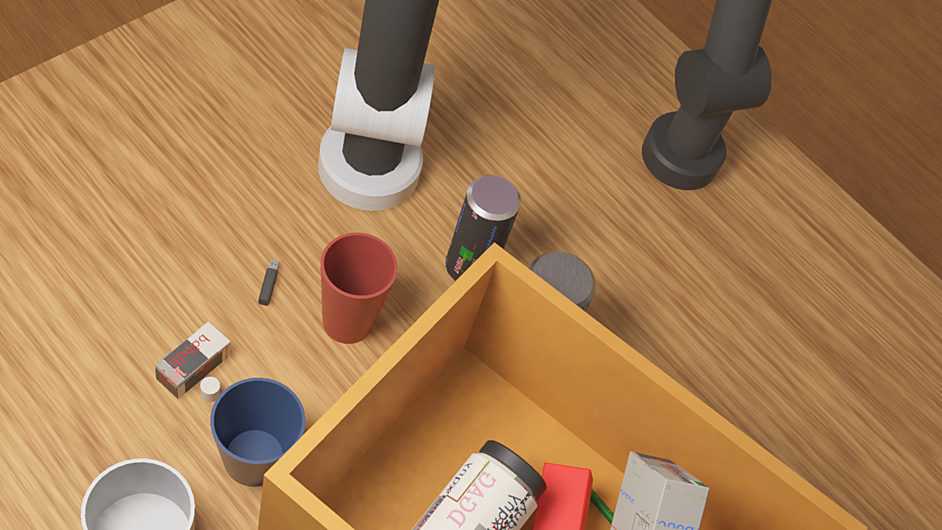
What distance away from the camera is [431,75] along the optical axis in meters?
1.224

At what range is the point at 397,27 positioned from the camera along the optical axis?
3.553ft

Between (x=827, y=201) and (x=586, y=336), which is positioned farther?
(x=827, y=201)

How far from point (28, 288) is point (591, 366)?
0.544 m

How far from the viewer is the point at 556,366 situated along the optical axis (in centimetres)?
117.1

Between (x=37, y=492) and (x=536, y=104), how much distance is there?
0.686 m

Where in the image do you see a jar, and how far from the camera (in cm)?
(486, 493), 108.1 cm

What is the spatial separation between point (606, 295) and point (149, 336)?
0.468 m

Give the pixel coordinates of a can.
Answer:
(482, 221)

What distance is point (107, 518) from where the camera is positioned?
1104 millimetres

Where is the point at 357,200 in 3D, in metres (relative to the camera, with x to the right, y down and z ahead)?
(-0.118, -0.067, 1.310)

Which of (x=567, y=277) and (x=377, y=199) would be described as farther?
(x=377, y=199)

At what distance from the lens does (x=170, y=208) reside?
128.5 centimetres

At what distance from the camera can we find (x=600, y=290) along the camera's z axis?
52.32 inches

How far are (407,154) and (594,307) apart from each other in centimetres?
25.5

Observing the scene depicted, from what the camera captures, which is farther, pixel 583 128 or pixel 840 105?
pixel 840 105

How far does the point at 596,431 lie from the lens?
120.1 cm

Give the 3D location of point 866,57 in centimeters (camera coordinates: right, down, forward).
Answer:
(79.4, -41.6, 252.3)

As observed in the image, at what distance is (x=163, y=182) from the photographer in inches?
51.19
